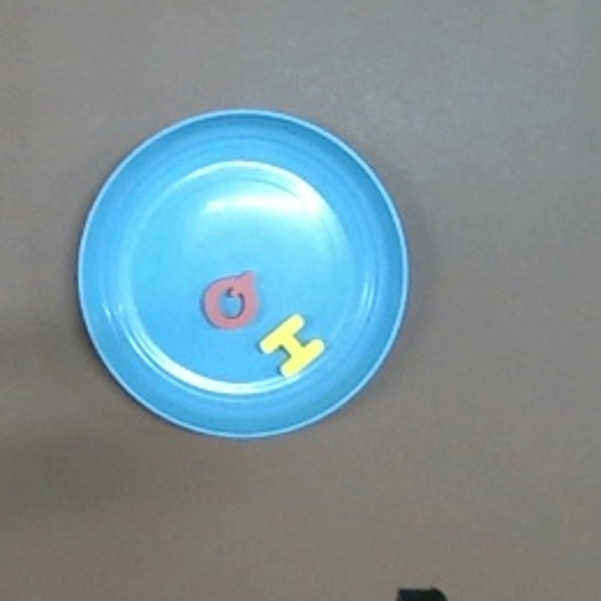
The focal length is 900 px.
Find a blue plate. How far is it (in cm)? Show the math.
Location: (243, 269)
Edges: (79, 273), (407, 273)
Apparent size = 407 − 79 = 328 px
Physical size ≈ 19.7 cm
Depth = focal length × physical size ÷ apparent size = 900 × 19.7 ÷ 328 = 54.1 cm
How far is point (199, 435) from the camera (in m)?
0.568
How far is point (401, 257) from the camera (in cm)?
53.3
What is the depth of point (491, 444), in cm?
56.8
